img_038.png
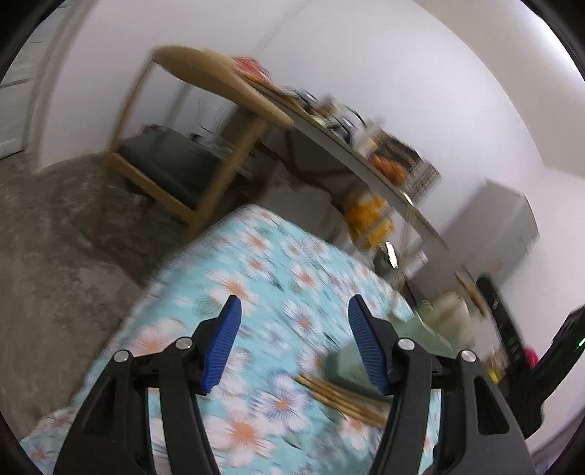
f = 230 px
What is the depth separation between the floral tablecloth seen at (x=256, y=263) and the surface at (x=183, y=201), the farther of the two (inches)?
6.9 inches
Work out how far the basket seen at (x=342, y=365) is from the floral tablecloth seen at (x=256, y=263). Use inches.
7.3 inches
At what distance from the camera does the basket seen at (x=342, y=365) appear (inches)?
9.4 inches
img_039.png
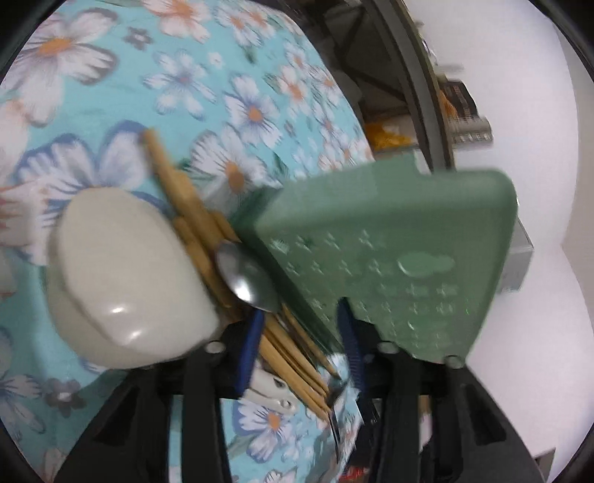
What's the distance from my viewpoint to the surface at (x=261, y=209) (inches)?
4.9 inches
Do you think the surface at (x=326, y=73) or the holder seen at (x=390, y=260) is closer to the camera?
the holder seen at (x=390, y=260)
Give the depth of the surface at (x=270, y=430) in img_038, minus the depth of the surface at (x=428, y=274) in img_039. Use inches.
2.2 inches
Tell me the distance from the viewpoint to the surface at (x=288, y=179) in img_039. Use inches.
7.1 inches
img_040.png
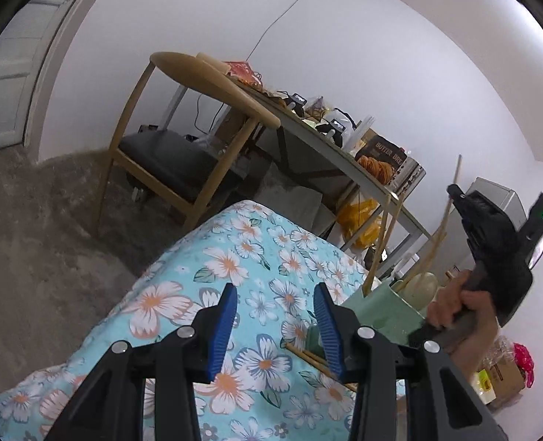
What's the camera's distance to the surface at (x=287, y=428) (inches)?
5.8 inches
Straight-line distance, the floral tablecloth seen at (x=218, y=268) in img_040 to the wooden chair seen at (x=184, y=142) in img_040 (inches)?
27.9 inches
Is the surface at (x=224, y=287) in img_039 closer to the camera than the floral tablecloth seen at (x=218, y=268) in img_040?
yep
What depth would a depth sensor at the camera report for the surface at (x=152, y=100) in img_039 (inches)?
3.0 inches
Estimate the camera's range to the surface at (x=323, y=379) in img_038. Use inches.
9.4 inches
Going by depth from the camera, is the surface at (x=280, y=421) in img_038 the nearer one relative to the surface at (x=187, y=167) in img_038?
yep
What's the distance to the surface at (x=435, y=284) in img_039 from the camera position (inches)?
3.7 inches
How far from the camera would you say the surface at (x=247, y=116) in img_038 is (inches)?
49.9 inches
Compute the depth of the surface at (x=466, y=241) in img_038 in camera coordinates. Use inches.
60.7 inches
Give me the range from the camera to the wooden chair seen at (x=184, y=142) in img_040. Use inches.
32.1 inches
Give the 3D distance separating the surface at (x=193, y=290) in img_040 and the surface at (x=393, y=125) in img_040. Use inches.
82.3 inches
